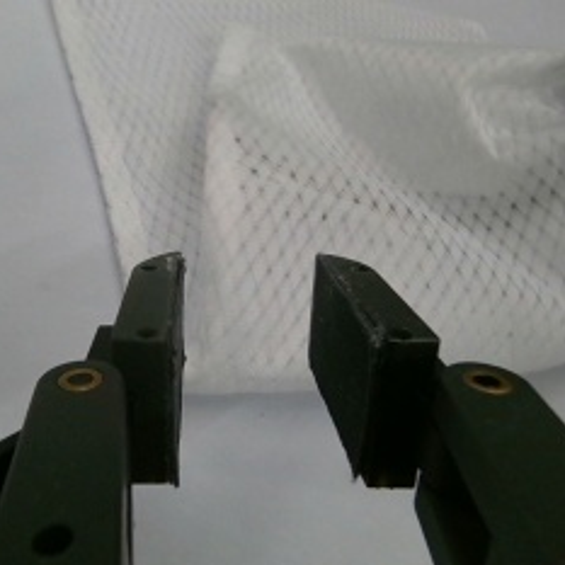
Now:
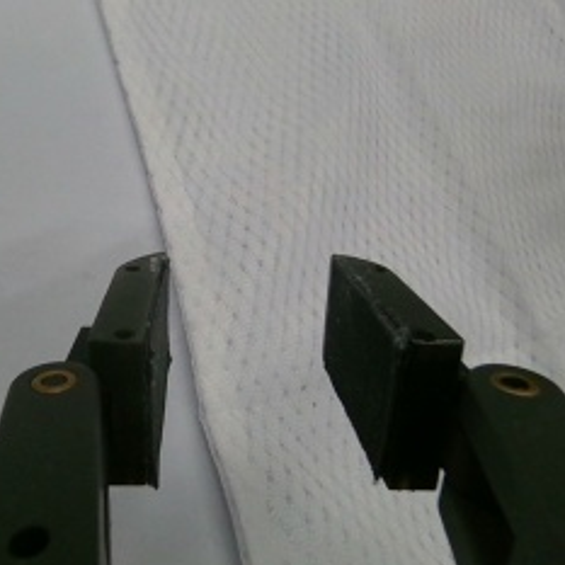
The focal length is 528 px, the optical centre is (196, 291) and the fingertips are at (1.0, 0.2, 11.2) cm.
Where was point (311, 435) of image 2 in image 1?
[280, 430]
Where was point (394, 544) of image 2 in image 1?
[370, 541]
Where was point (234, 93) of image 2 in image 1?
[180, 105]
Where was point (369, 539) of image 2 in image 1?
[347, 536]
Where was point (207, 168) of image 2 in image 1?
[153, 171]
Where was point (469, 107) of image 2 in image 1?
[404, 112]
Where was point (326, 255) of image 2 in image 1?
[276, 254]
